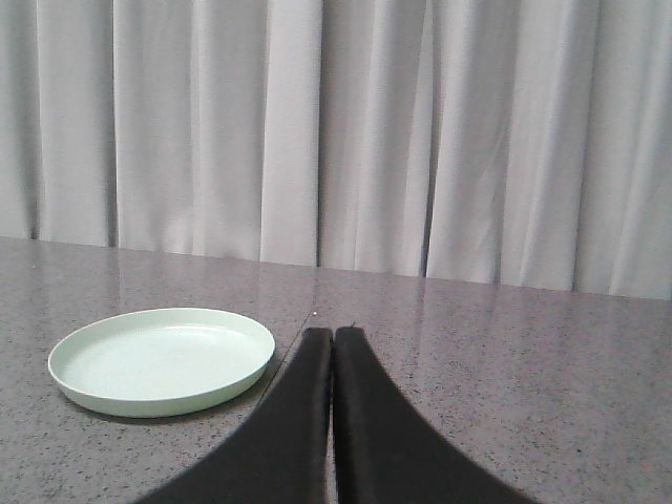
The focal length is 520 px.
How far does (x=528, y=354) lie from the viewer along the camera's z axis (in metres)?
0.543

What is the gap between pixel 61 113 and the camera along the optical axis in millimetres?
853

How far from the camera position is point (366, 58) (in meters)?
0.798

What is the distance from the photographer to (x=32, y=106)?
0.876 meters

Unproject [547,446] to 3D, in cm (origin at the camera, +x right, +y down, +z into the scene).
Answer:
(15.4, 15.3, 37.7)

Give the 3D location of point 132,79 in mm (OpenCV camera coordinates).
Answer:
(-322, -249, 834)

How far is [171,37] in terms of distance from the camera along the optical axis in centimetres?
82.5

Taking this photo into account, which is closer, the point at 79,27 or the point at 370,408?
the point at 370,408

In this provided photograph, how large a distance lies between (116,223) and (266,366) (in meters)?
0.544

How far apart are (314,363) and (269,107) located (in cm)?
75.6

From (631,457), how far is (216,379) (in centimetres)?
32.1

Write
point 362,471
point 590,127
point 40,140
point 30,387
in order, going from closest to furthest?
1. point 362,471
2. point 30,387
3. point 590,127
4. point 40,140

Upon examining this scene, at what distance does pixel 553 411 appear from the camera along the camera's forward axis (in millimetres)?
429

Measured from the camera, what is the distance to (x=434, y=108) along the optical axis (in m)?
0.812

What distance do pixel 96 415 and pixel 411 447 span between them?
0.376m

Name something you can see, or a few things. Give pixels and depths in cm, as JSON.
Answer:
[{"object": "plate", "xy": [163, 360], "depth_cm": 46.8}]

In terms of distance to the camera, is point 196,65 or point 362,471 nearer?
point 362,471

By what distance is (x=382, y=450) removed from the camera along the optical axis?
0.229 feet
